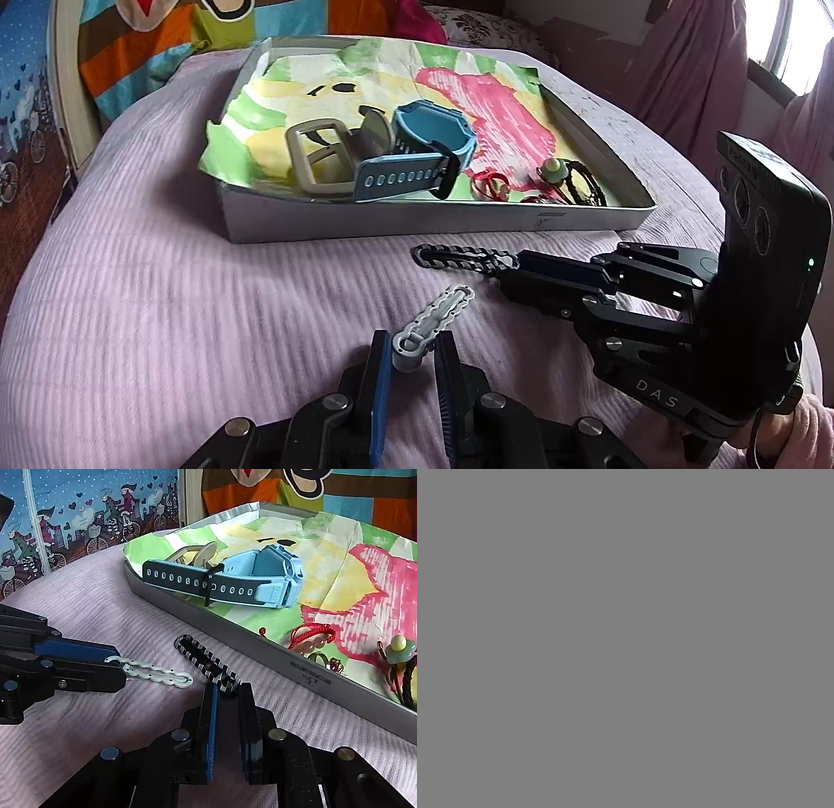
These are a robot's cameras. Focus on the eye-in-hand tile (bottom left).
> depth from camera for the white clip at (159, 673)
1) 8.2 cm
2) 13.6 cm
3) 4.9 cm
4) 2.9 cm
2
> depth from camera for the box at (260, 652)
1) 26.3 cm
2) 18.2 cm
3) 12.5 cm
3
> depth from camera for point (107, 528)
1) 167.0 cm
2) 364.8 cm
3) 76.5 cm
3
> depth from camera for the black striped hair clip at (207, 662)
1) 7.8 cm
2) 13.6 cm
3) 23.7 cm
2
